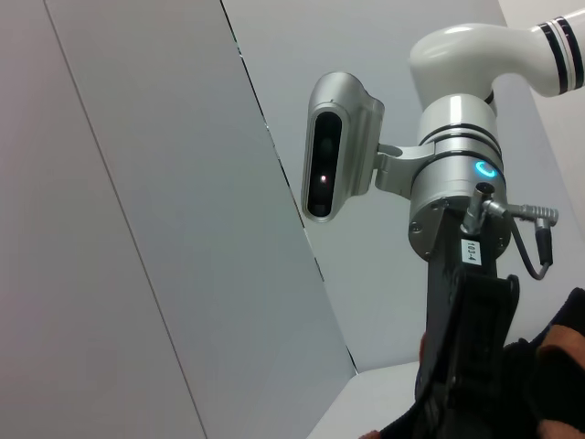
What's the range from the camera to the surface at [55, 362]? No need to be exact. 50 centimetres.
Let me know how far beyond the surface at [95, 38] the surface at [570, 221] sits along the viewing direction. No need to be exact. 13 centimetres.
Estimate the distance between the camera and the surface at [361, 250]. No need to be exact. 94 centimetres.
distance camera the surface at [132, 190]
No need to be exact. 64 centimetres.
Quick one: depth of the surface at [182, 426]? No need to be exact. 61 centimetres.
